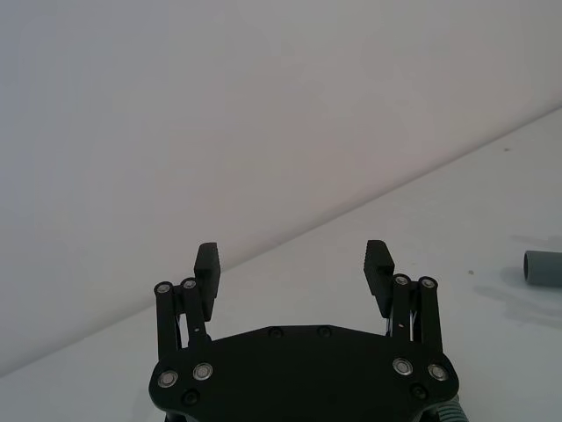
Range to pixel (561, 296) in meters? Number only.
=> 0.292
